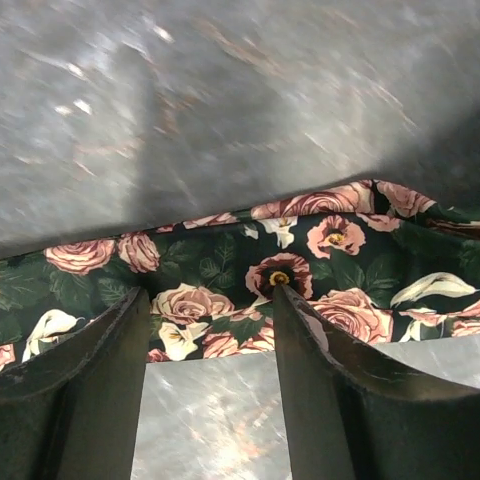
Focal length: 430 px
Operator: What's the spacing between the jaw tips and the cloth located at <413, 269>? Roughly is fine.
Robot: Distance is 7 cm.
